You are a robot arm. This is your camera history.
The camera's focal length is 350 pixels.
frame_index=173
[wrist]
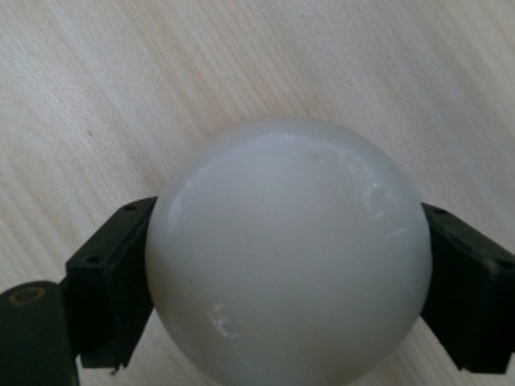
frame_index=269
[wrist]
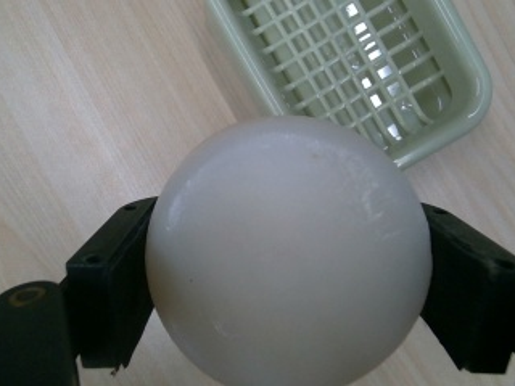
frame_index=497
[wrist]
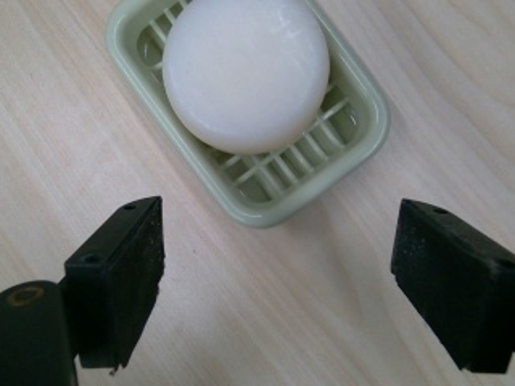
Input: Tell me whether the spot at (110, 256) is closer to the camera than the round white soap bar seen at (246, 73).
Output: Yes
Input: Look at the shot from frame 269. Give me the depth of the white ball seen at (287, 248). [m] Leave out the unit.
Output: 0.070
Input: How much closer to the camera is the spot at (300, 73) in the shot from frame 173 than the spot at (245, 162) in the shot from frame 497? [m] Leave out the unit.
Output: 0.059
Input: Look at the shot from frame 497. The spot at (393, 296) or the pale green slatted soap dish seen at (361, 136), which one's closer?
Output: pale green slatted soap dish seen at (361, 136)
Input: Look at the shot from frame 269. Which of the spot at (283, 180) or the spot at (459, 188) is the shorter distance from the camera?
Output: spot at (283, 180)
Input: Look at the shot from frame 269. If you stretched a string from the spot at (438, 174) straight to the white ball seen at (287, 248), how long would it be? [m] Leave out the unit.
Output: 0.138
